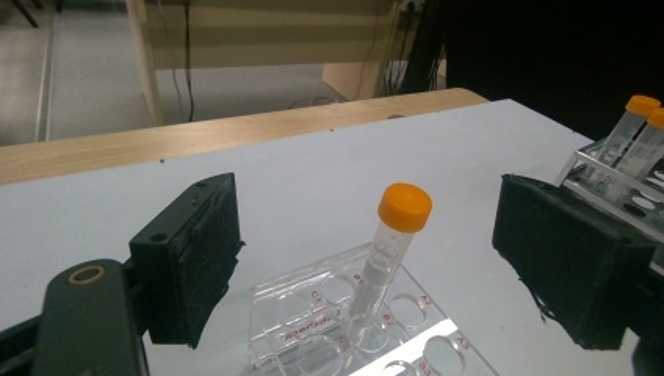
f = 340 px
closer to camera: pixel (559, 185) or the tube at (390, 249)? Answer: The tube at (390, 249).
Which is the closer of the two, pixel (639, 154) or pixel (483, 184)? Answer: Pixel (639, 154).
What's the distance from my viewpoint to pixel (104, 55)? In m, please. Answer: 2.311m.
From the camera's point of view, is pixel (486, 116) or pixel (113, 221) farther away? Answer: Pixel (486, 116).
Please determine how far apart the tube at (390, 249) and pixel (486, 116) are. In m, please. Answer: 0.478m.
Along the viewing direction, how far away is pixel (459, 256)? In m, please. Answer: 0.291m.
